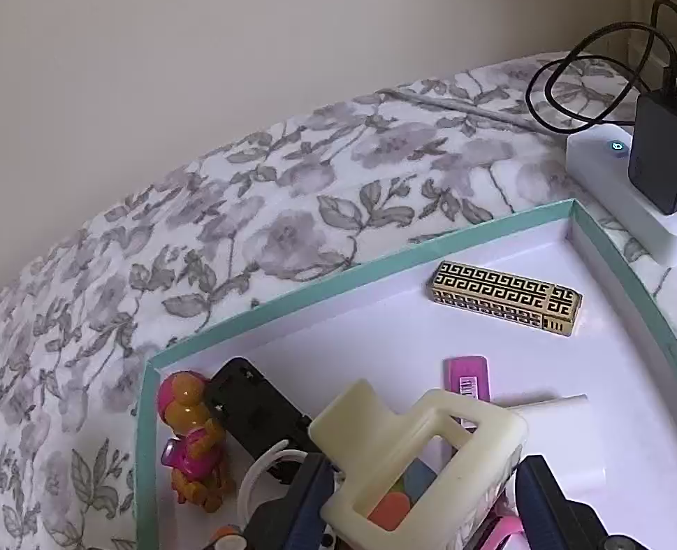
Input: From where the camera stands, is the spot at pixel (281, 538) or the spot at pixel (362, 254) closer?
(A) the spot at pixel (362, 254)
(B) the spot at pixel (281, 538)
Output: (B)
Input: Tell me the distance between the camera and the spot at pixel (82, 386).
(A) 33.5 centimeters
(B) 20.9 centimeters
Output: (A)
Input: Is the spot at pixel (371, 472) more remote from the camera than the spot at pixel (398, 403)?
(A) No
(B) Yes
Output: (A)
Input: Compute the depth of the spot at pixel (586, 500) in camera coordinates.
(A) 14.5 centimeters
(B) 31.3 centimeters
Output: (A)
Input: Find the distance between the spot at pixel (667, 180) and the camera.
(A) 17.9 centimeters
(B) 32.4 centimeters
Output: (A)
